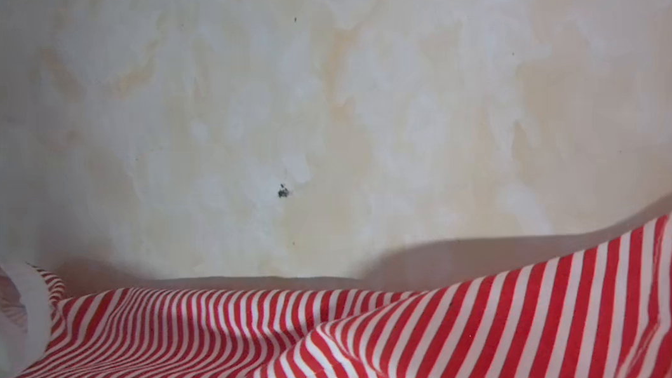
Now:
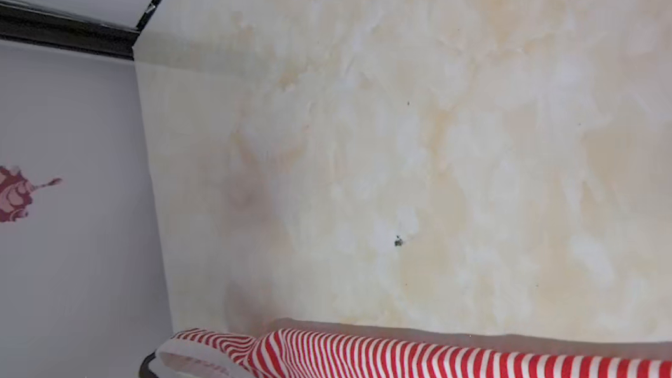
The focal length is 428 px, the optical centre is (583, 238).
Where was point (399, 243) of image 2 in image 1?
[284, 193]
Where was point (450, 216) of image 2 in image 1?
[350, 161]
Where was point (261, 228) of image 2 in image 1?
[91, 174]
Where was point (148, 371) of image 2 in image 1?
out of view
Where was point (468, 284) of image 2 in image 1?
[373, 241]
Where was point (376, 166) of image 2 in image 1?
[252, 97]
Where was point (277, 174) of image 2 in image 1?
[113, 105]
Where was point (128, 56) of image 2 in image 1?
out of view
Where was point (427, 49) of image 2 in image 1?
out of view
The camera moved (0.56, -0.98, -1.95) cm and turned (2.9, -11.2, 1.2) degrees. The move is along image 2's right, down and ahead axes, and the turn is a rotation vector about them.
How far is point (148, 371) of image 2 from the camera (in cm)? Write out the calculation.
Match in image 1: out of view, so can't triangulate
Estimated depth ~ 60.3 cm
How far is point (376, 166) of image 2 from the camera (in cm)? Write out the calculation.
Match in image 1: (252, 97)
Lens distortion: small, but non-square pixels can throw off triangulation
Estimated depth ~ 27.2 cm
